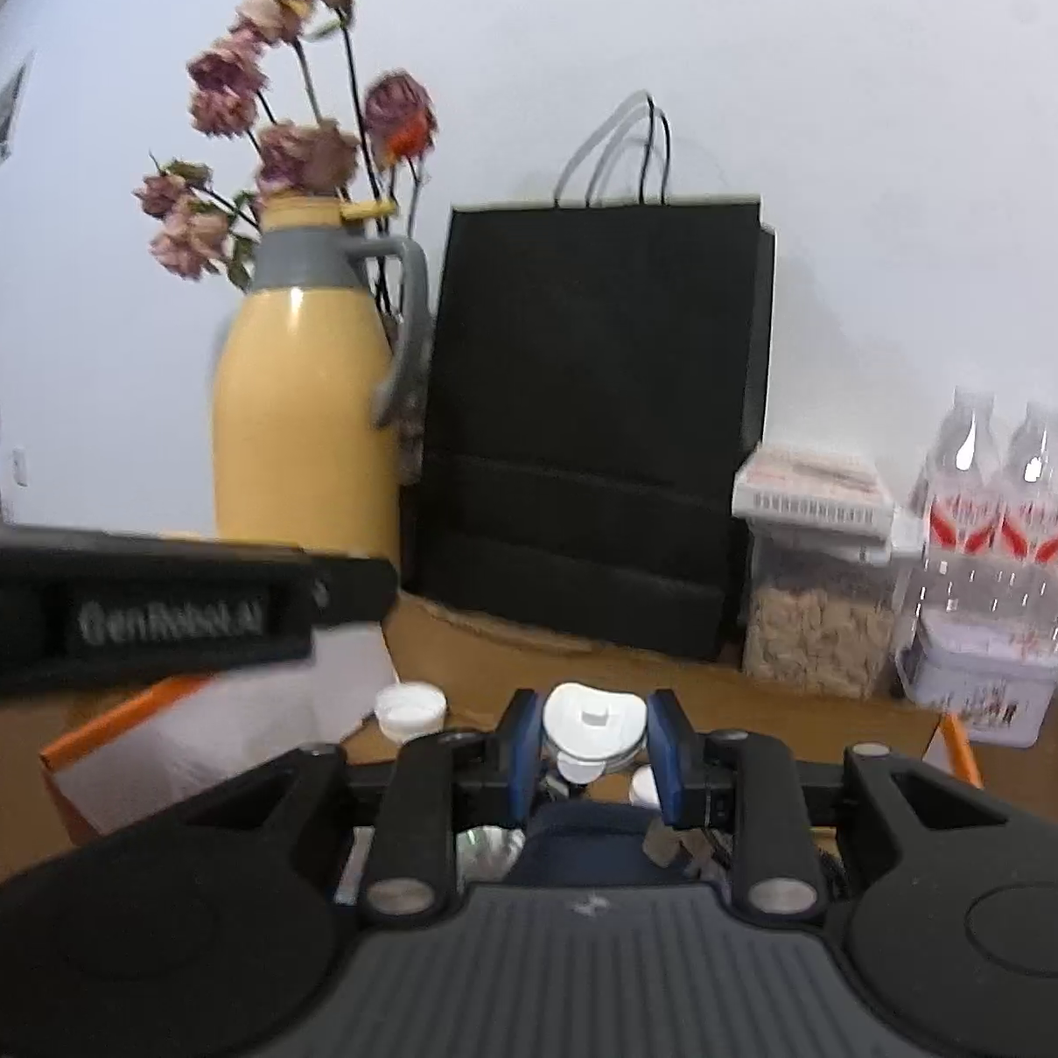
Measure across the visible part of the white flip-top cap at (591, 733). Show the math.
Real size ≈ 2.3 cm
Opposite edges: (581, 784), (600, 689)
Size in the image = √((600 - 581)² + (784 - 689)²) = 97 px
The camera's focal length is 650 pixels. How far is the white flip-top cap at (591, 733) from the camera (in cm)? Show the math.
Distance from the camera = focal length · real size / size in the image = 650 · 2.3 / 97 = 15.4 cm
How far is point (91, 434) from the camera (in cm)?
89.5
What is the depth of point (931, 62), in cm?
36.8
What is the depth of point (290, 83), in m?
0.579
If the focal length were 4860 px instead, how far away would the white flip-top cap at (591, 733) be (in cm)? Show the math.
Distance from the camera = focal length · real size / size in the image = 4860 · 2.3 / 97 = 115.2 cm
